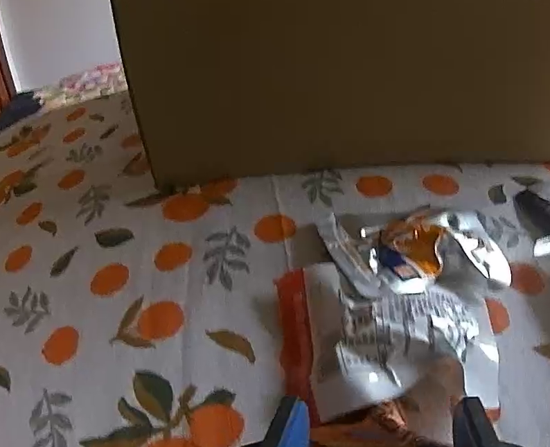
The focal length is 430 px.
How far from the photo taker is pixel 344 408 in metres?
0.126

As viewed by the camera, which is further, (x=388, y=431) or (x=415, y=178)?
(x=415, y=178)

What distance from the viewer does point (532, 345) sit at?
0.146 metres

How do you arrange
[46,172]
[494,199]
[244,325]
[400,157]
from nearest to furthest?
[244,325] < [494,199] < [400,157] < [46,172]

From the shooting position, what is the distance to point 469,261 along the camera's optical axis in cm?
16.7

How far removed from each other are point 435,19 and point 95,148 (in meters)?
0.240

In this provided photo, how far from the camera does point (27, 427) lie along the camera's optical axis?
0.143 m

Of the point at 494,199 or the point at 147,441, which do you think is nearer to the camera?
the point at 147,441

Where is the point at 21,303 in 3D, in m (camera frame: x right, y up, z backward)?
(-0.136, -0.034, -0.193)

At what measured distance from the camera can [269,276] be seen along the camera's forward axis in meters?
0.187

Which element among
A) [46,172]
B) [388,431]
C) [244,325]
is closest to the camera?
[388,431]

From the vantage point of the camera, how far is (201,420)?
14.1 cm

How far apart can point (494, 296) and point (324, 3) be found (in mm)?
152

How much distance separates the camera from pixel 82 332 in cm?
17.6

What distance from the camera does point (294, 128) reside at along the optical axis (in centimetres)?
22.2

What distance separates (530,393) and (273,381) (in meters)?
0.100

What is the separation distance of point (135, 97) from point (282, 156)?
87 mm

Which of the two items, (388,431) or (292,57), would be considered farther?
(292,57)

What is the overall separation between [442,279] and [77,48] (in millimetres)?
2115

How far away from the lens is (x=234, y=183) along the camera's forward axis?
0.241 m

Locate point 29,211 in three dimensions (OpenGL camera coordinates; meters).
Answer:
(-0.166, 0.016, -0.251)

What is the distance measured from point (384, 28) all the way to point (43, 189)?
23.5 cm

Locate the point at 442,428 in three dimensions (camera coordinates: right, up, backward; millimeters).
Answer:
(51, -64, -114)
